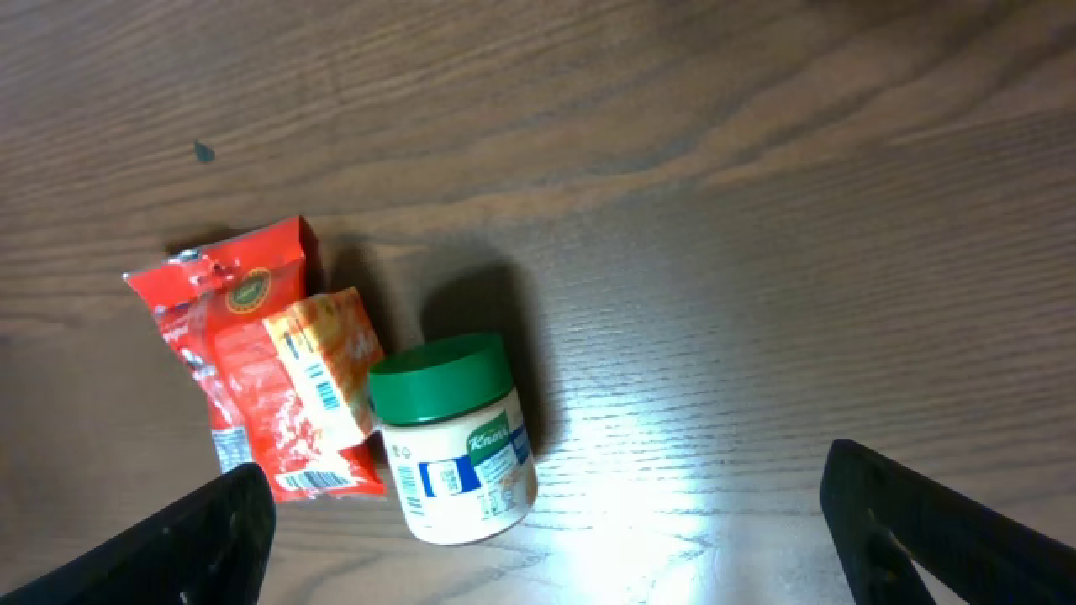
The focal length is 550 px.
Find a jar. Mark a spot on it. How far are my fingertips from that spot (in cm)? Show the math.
Where the fingertips would meet: at (531, 500), depth ≈ 9.5 cm
Jar: at (443, 387), depth ≈ 23.1 cm
Ahead = object depth - fingertip depth = 23.1 - 9.5 = 13.6 cm
Right of the fingertips ≈ -3.8 cm
Down from the fingertips ≈ 0.2 cm
Total distance = √(ahead² + right² + down²) = √(13.6² + (-3.8)² + 0.2²) = 14.1 cm
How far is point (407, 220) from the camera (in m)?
0.29
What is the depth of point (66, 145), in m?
0.34
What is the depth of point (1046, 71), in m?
0.20
